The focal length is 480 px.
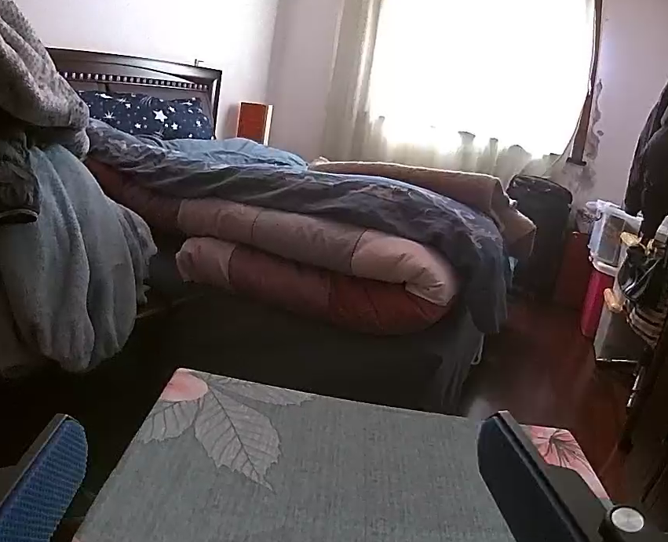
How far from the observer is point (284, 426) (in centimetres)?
54.4

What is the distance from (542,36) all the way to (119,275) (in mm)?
3144

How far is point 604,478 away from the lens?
4.286ft

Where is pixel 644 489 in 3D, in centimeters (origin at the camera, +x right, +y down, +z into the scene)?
(92.3, 61.6, 107.8)

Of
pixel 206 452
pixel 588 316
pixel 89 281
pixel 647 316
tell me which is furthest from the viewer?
pixel 588 316

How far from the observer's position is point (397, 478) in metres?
0.488

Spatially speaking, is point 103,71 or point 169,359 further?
point 103,71

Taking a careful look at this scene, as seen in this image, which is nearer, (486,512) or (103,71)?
(486,512)

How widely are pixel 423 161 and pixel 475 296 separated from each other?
2.657m

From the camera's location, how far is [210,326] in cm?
95.0

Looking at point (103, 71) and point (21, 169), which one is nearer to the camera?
point (21, 169)

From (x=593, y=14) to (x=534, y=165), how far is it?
1186 millimetres

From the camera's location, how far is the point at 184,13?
260.1 centimetres

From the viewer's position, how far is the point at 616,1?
98.46 inches

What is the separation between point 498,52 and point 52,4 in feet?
9.005

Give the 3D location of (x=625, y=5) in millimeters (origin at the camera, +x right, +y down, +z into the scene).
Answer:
(2059, -1804, 2480)

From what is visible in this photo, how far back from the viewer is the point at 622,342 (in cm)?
202.6

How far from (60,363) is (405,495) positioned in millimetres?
527

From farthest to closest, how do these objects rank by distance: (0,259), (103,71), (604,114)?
1. (604,114)
2. (103,71)
3. (0,259)

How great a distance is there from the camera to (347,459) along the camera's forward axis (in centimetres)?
50.7

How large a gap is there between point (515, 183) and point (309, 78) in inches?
68.34

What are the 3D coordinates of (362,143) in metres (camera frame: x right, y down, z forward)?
(0.218, -0.935, 3.441)

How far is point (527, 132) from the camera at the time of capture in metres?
2.986
